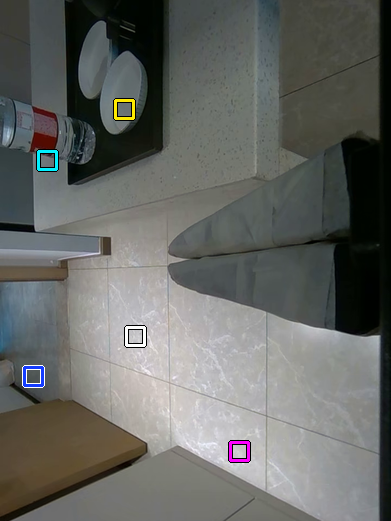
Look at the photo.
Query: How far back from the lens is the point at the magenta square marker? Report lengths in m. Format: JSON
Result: {"answer_m": 1.4}
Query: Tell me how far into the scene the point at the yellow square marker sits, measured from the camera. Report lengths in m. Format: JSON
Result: {"answer_m": 0.5}
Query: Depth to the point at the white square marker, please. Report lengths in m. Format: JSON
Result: {"answer_m": 2.1}
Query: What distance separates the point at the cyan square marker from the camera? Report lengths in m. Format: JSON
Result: {"answer_m": 0.7}
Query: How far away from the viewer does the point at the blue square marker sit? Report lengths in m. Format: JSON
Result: {"answer_m": 3.5}
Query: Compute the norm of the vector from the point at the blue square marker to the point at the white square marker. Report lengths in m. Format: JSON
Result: {"answer_m": 2.1}
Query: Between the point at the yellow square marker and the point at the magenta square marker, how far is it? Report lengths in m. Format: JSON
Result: {"answer_m": 1.4}
